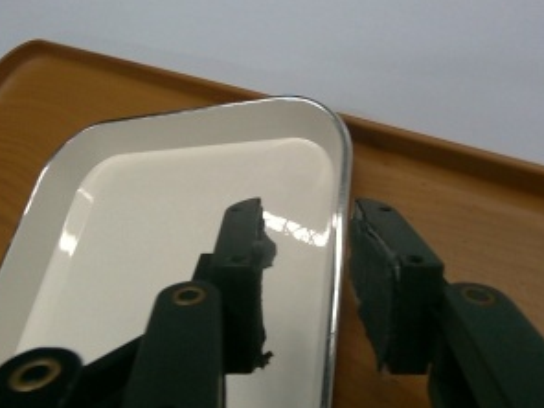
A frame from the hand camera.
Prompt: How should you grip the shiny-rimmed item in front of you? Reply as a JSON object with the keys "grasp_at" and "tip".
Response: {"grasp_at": "the raised rim", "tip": "close one finger on each side of the rim and lift slowly, keeping it level"}

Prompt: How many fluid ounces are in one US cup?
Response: 8 fluid ounces

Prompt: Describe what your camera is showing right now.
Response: Two dark gripper fingers are poised on either side of the edge of an empty white tray with a metallic rim, which sits on a brown wooden tray on a pale surface.

Prompt: The surface at [192, 199] is how far from the camera?
Response: Depth: 17.6 cm.

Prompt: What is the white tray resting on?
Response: A brown wooden tray

Prompt: What's the range from the camera to the surface at [427, 272]?
Response: The surface at [427, 272] sits about 7.1 cm away.

Prompt: Is it the case that the dish located at [162, 217] lies farther from the camera than the tray located at [480, 199]? Yes or no?
Response: Yes.

